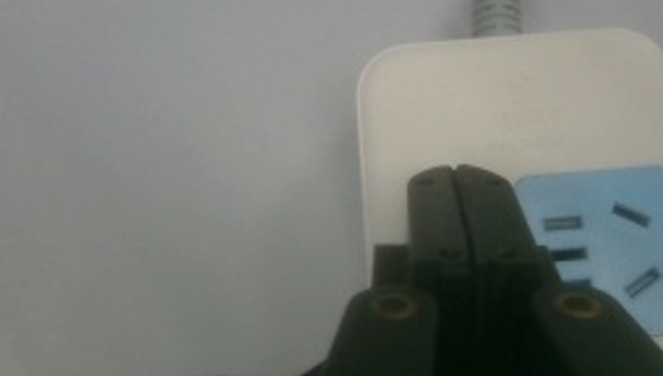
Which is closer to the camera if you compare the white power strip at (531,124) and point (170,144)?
The white power strip at (531,124).
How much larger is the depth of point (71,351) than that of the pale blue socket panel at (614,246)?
4.2cm.
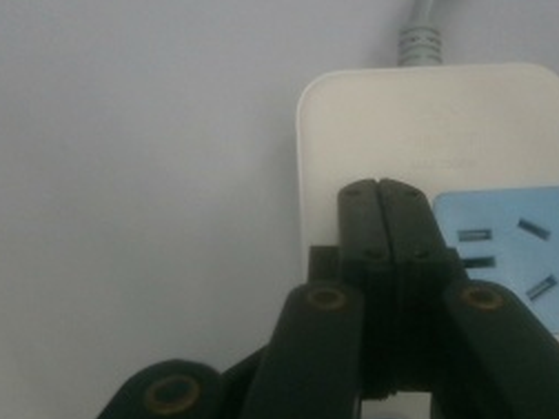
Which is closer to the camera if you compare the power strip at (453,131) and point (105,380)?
The power strip at (453,131).
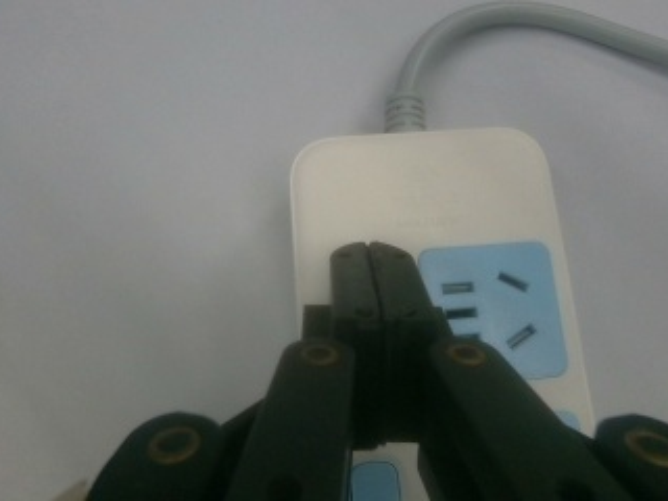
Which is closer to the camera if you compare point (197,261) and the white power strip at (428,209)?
The white power strip at (428,209).
